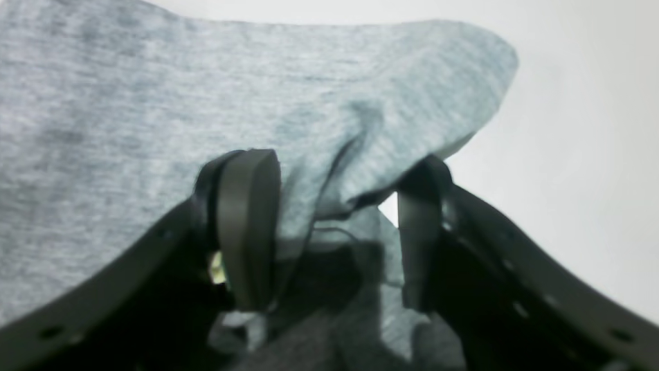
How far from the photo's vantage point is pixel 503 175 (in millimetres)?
118

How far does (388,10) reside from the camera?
13.3cm

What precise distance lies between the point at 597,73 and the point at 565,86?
12 millimetres

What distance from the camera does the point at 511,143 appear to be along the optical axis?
119mm

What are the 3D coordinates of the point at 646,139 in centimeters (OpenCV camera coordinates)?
(10.3, -1.5, 11.5)

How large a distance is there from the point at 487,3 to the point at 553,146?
54 millimetres

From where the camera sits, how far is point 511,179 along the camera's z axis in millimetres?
118

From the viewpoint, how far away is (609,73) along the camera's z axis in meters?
0.119

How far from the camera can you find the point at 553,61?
0.122m

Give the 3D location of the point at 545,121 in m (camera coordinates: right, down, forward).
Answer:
(0.070, -0.021, 0.119)

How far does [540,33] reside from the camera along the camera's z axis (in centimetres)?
12.4

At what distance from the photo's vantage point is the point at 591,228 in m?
0.113

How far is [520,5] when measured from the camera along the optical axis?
5.00 inches

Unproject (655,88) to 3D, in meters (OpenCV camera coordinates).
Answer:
(0.108, -0.032, 0.117)
